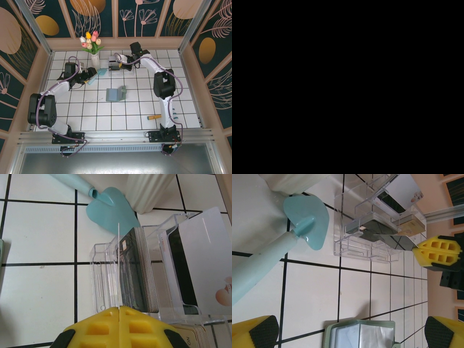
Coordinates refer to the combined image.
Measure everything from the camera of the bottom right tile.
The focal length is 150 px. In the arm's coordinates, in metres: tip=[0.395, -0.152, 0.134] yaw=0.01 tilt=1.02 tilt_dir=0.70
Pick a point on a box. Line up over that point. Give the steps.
Box: at (354, 243)
Going straight down, the gripper lands at: (265, 305)
Gap right in the image ≈ 0.158 m
Gap up in the image ≈ 0.103 m
Image right, in the arm's axes = (cos(yaw), sin(yaw)) = (cos(0.01), sin(0.01)) = (1.000, 0.010)
Image up, in the arm's axes = (-sin(yaw), cos(yaw)) = (-0.010, 1.000)
Move = gap right * image right + gap up * image up = 0.158 * (1.000, 0.010) + 0.103 * (-0.010, 1.000) = (0.157, 0.105) m
Goal = tip + move = (0.395, -0.152) + (0.157, 0.105) = (0.552, -0.047) m
Length of the move = sqrt(0.157^2 + 0.105^2) = 0.189 m
Lined up already (within 0.02 m)? 0.189 >= 0.02, so no
